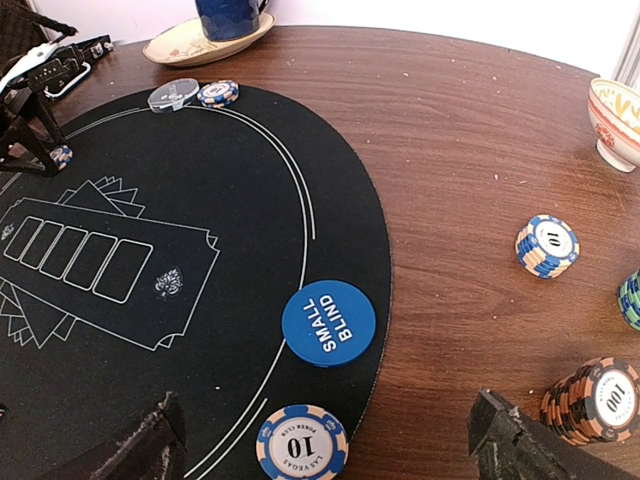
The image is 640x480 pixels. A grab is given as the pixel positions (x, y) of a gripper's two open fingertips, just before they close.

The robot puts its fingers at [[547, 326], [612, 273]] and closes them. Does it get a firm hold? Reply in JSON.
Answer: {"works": false, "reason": "misses"}

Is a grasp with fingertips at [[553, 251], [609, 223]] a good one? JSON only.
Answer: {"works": false, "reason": "finger_hits_object"}

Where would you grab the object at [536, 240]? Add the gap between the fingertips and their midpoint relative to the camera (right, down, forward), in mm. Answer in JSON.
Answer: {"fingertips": [[509, 221], [578, 281]], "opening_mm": 64, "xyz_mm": [144, 9, 191]}

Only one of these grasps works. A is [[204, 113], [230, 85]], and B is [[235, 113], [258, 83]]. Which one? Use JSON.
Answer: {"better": "A", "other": "misses"}

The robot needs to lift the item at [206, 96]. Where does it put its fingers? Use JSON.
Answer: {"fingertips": [[190, 107], [249, 90]]}

